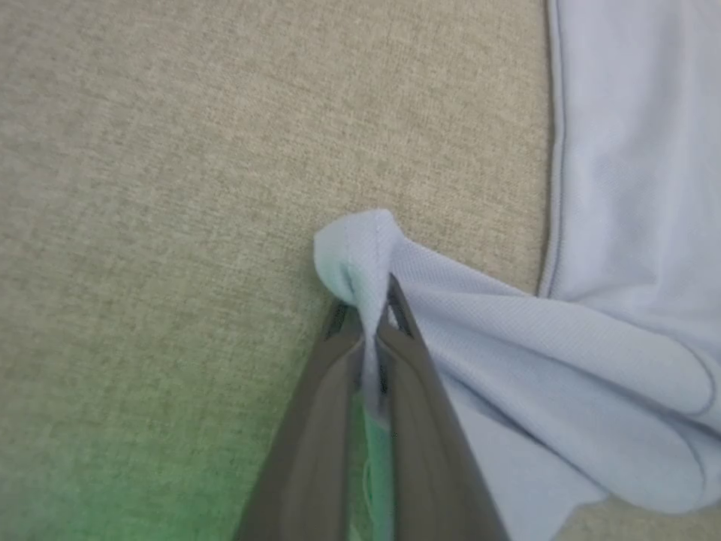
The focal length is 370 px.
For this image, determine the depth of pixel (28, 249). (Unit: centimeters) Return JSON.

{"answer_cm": 8}

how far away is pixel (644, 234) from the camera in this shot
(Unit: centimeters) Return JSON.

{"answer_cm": 13}

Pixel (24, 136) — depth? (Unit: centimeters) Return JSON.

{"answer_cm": 9}

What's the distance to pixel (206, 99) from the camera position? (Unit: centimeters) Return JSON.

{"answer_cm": 10}

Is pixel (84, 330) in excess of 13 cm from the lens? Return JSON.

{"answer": false}

